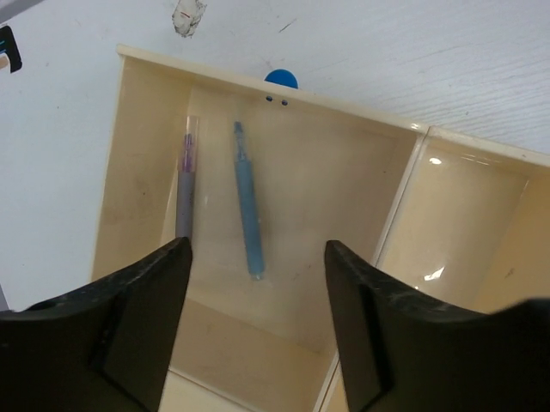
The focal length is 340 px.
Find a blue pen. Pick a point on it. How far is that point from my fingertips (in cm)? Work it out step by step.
Where the fingertips would meet: at (256, 247), depth ~ 14.9 cm
Blue pen: at (248, 215), depth ~ 23.3 cm
Ahead = object depth - fingertip depth = 23.3 - 14.9 = 8.4 cm
Right of the fingertips ~ -0.8 cm
Down from the fingertips ~ -1.2 cm
Straight-line distance = sqrt(ahead**2 + right**2 + down**2) = sqrt(8.4**2 + (-0.8)**2 + (-1.2)**2) = 8.5 cm
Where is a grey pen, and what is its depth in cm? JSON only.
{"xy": [186, 202], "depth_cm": 23.9}
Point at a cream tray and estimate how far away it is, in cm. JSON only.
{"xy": [404, 197], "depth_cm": 14.2}
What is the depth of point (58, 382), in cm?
6.2
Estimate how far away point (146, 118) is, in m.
0.20
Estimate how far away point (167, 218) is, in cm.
25.1
